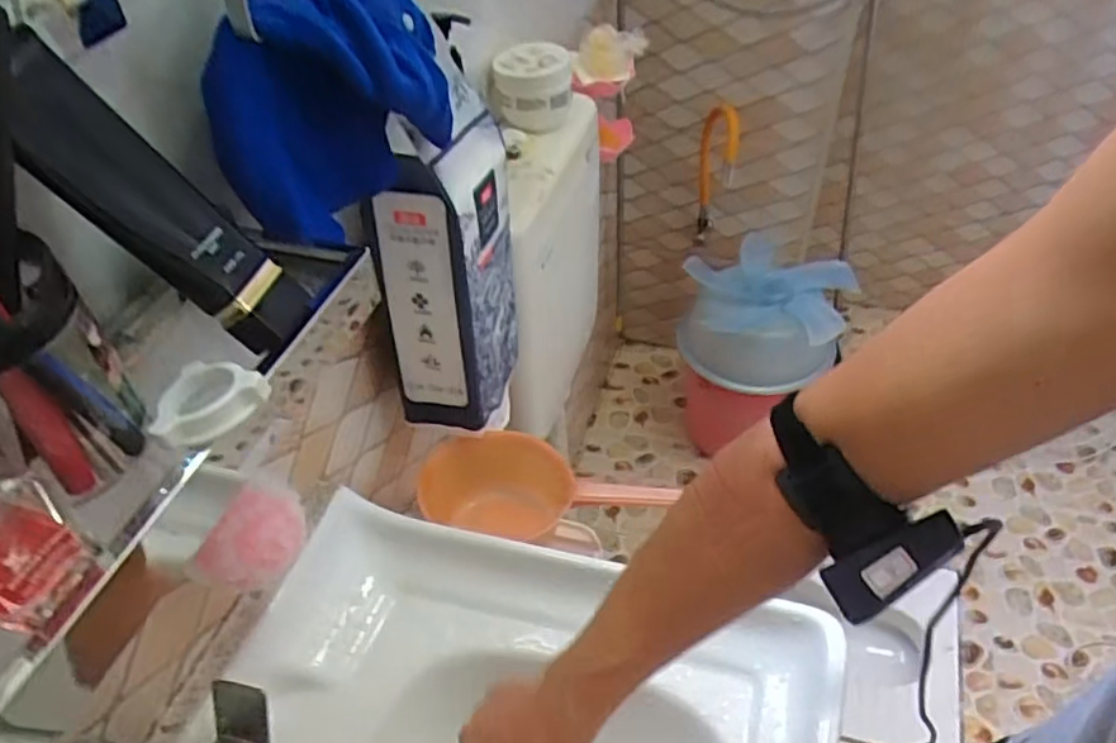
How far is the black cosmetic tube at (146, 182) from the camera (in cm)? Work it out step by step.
Opposite edges: (6, 78), (287, 346)
Real size ~ 18.8 cm
Size in the image = sqrt((287 - 6)**2 + (346 - 78)**2) = 388 px
Focal length ~ 750 px
Distance from the camera = focal length * real size / size in the image = 750 * 18.8 / 388 = 36.3 cm
